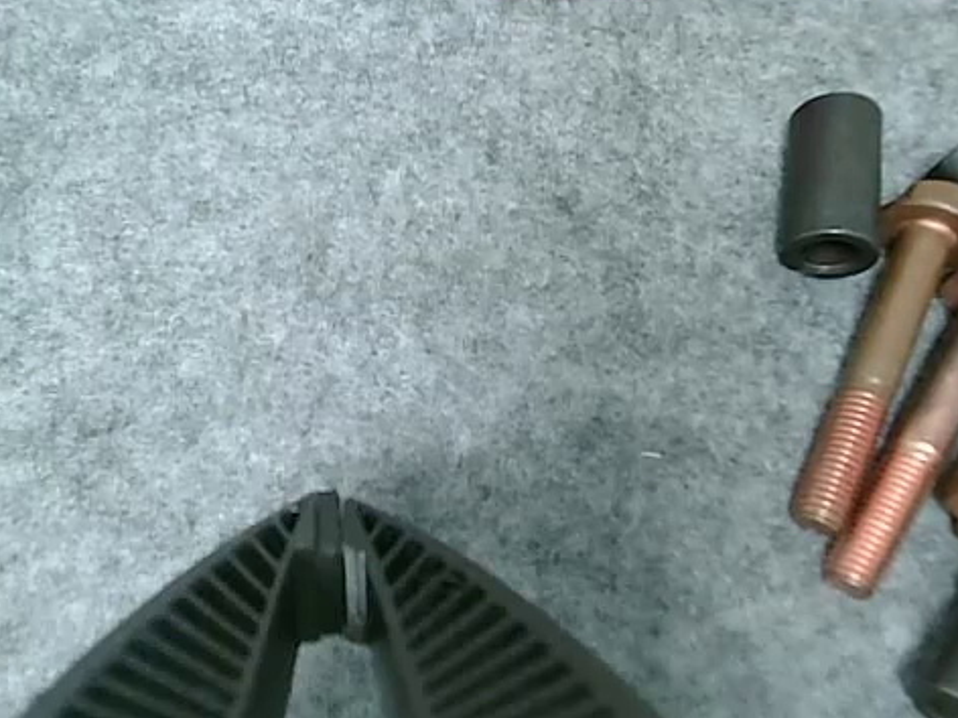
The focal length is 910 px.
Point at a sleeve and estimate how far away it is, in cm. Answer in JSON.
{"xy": [829, 181], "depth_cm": 18.1}
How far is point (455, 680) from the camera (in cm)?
9.3
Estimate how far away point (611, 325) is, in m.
0.184
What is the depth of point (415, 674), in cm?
9.4
